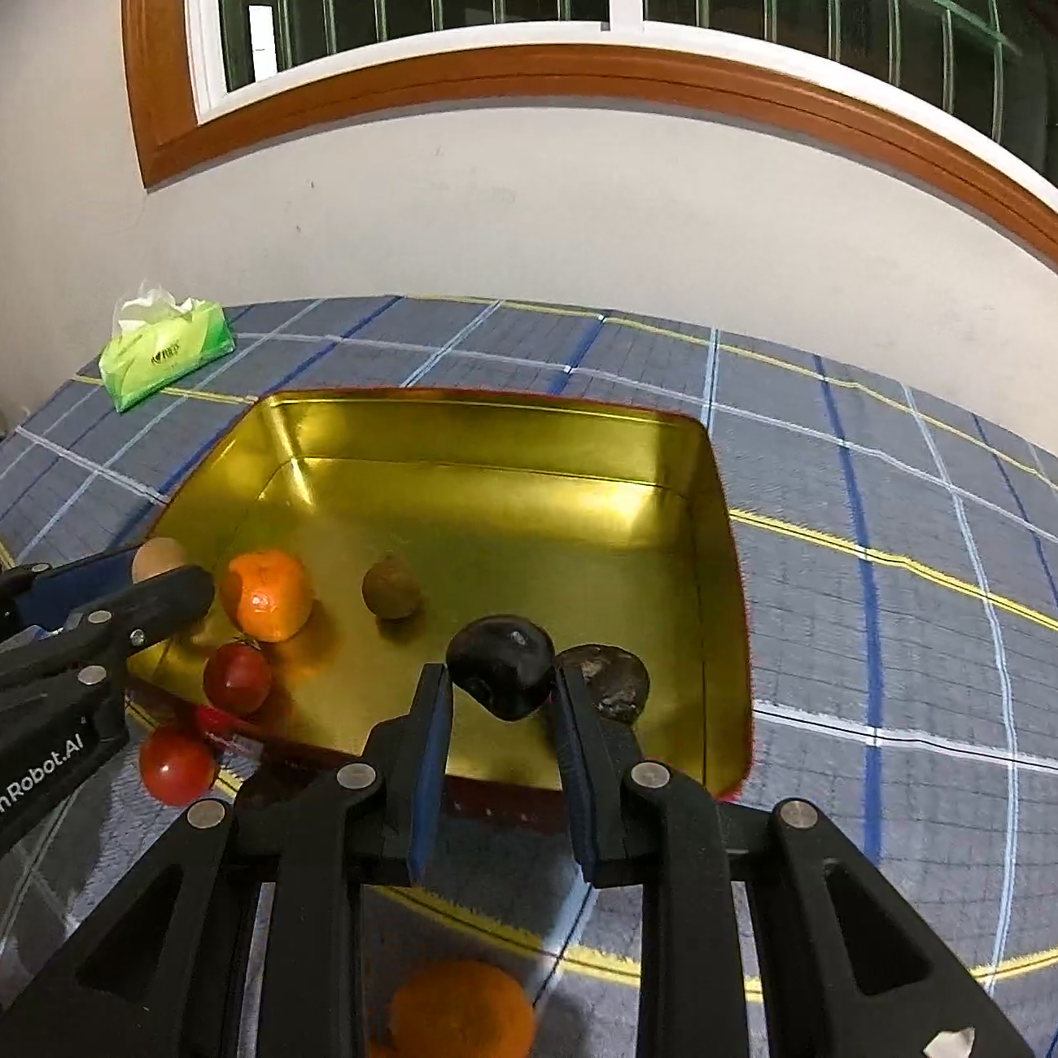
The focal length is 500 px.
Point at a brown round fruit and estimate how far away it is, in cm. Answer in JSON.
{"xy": [391, 587], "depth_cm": 19.5}
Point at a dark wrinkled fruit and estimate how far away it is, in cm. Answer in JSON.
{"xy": [609, 676], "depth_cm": 15.8}
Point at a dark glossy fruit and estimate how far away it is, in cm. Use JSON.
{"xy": [504, 664], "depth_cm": 11.3}
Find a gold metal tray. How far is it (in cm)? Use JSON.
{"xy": [471, 398], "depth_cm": 24.0}
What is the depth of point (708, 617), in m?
0.189
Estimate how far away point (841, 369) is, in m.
0.369
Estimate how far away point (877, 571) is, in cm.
21.6
